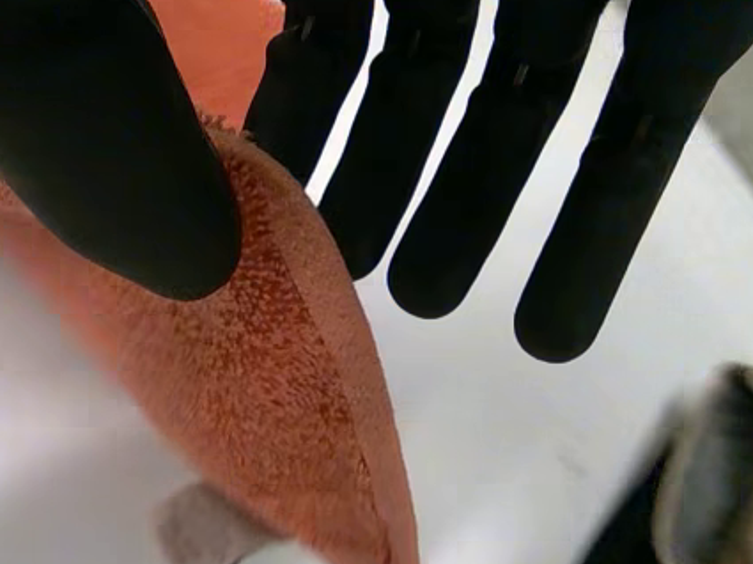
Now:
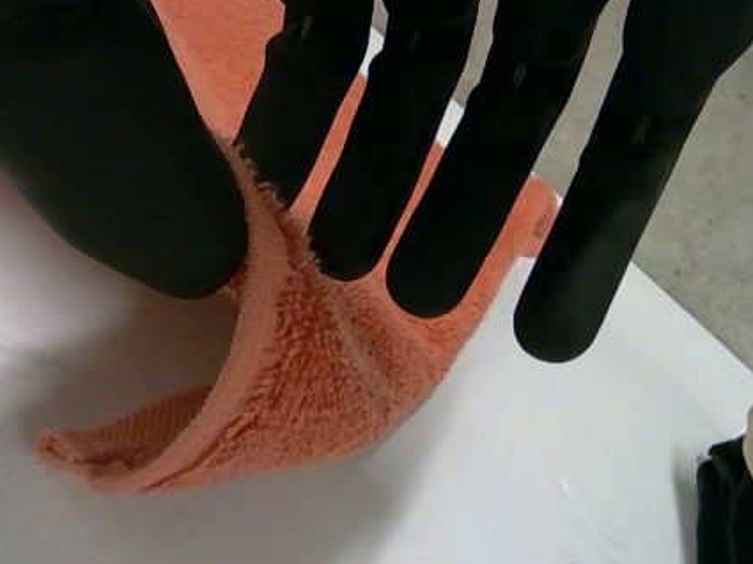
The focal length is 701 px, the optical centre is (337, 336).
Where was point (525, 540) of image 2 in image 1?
[497, 421]
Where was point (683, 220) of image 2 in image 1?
out of view
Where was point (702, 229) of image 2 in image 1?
out of view
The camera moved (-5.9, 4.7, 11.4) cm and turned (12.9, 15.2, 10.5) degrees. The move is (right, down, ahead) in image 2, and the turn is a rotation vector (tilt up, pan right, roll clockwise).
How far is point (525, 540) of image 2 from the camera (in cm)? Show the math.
Match in image 1: (497, 421)
Lens distortion: small
With the camera's turn undone = (497, 421) rotated by (-12.9, -15.2, -10.5) degrees = (340, 569)
Parallax in x = 340 − 525 = -185 px
Pixels from centre = 340 − 337 = 3 px
Depth = (focal length × move right − pixels from centre × move ahead) ÷ parallax = (701 × (-5.9) − 3 × 11.4) ÷ (-185) = (-4135.9 − 34.2) ÷ (-185) = -4170.1 ÷ (-185) = 22.5 cm
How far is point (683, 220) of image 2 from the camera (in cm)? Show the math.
Match in image 1: out of view, so can't triangulate
Depth ≈ 55.3 cm
